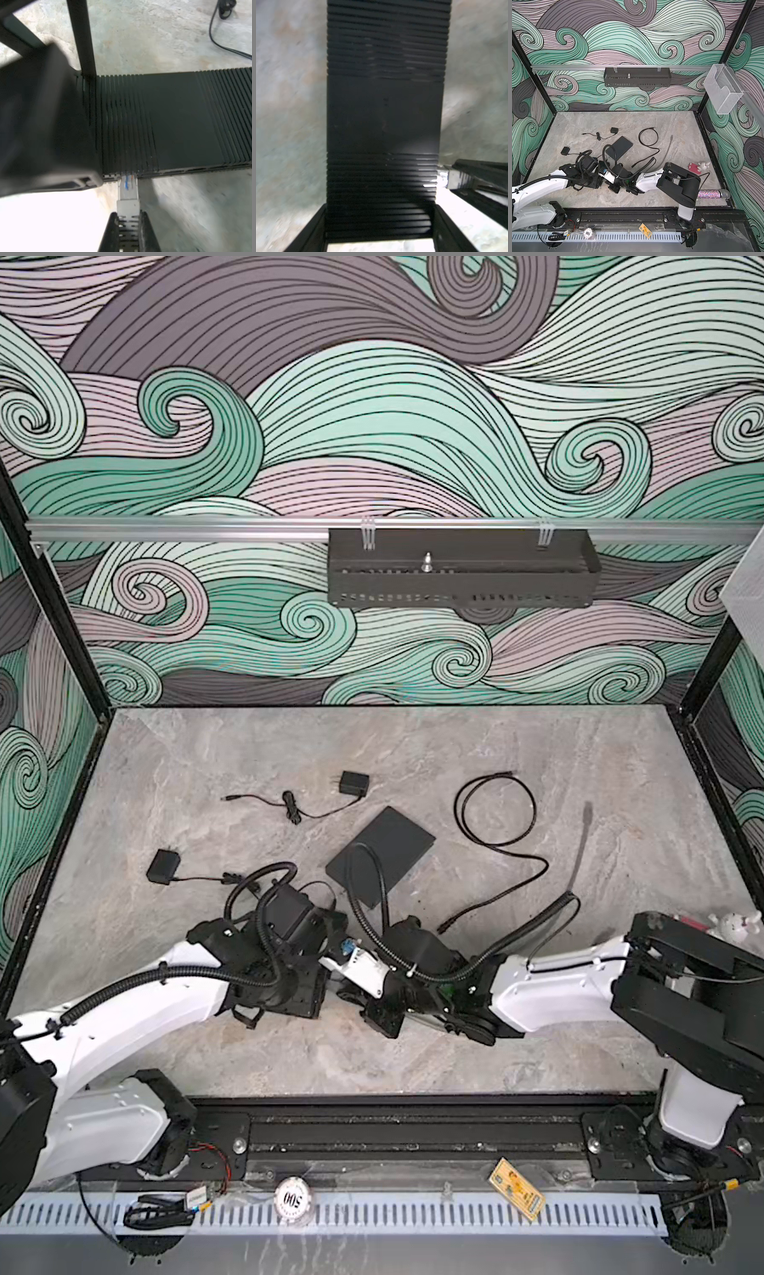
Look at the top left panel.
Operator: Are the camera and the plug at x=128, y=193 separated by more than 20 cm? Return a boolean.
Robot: false
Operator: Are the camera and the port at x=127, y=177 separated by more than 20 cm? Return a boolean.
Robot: false
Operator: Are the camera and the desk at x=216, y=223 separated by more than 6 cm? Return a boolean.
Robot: true
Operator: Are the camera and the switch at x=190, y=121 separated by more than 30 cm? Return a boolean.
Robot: false
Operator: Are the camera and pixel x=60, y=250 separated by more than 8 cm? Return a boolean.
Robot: true
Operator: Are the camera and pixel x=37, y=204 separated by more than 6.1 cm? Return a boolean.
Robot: true
